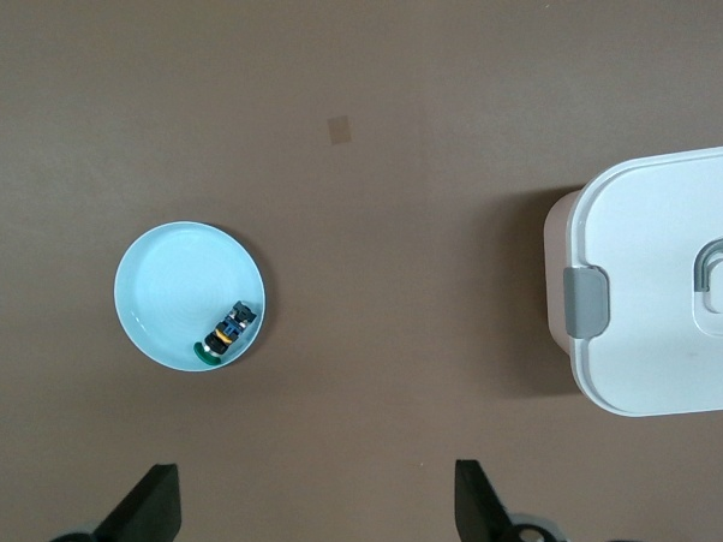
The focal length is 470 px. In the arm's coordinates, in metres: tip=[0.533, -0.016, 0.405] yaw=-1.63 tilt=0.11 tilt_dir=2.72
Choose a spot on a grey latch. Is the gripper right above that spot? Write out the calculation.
Grey latch: at (587, 295)
Going straight down, the gripper lands at: (354, 280)
Offset right in the image ≈ 0.212 m
Offset up in the image ≈ 0.011 m (as if seen from straight overhead; perspective puts the point's pixel below the landing spot)
Image right, in the arm's axes = (cos(yaw), sin(yaw)) = (cos(-1.63), sin(-1.63)) = (-0.059, -0.998)
Image up, in the arm's axes = (-sin(yaw), cos(yaw)) = (0.998, -0.059)
Move = offset right * image right + offset up * image up = 0.212 * (-0.059, -0.998) + 0.011 * (0.998, -0.059) = (-0.002, -0.212) m
New position = tip + move = (0.533, -0.016) + (-0.002, -0.212) = (0.531, -0.228) m
Length of the move = sqrt((-0.002)^2 + (-0.212)^2) = 0.212 m
Lined up (within 0.02 m)? 0.212 >= 0.02, so no
